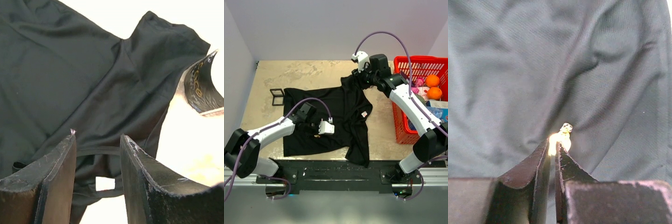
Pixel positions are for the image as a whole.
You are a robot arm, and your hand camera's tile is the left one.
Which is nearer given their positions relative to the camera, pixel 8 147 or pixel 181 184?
pixel 181 184

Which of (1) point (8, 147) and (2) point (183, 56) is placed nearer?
(1) point (8, 147)

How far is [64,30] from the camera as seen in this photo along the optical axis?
0.385 meters

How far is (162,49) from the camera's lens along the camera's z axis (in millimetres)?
392

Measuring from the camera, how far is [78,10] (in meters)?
0.400

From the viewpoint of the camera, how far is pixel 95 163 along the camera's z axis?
362 mm

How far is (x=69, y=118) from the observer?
1.208 ft

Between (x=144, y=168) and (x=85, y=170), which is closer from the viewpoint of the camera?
(x=144, y=168)

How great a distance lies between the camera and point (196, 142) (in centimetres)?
40.0

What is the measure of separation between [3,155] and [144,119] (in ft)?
0.784

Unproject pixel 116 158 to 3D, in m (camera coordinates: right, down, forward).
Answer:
(0.007, 0.076, 0.374)

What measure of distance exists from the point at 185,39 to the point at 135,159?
0.351m

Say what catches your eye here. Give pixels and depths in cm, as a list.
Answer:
- soft black T-shirt (15, 69): 37.9 cm

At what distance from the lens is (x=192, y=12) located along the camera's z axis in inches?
16.51

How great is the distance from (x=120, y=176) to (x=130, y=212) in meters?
0.276

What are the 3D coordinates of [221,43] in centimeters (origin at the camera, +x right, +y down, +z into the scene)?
(20.0, -12.4, 41.9)

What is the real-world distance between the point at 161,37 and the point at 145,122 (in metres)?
0.149

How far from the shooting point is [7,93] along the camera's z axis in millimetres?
374
